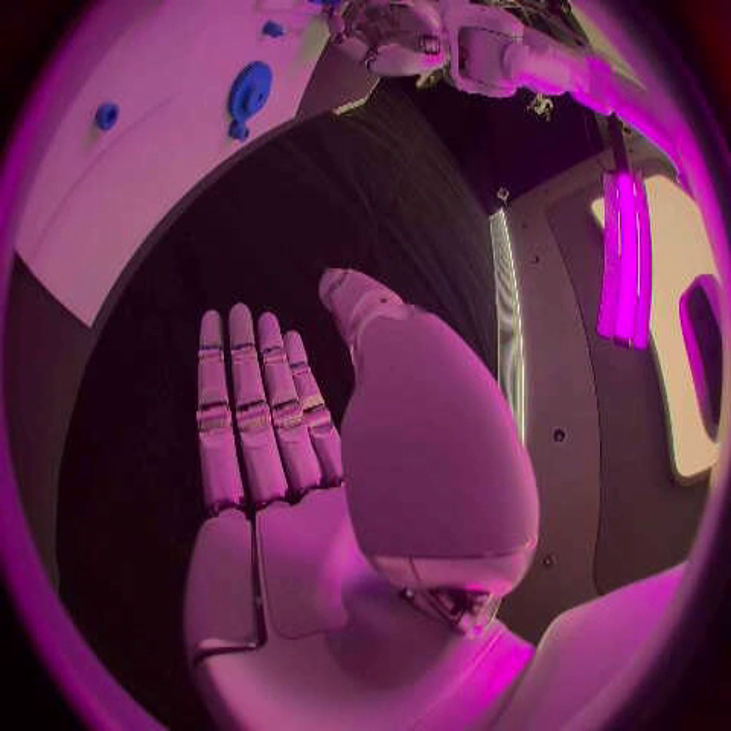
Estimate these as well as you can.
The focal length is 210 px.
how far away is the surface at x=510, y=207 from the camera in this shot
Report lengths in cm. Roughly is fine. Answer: 188 centimetres.
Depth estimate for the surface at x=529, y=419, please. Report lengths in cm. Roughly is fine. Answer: 134 centimetres.
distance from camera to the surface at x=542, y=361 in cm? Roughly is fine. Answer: 133 centimetres.
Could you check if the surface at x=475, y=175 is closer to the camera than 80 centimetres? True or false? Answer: False.
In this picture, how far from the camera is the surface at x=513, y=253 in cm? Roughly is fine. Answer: 179 centimetres.
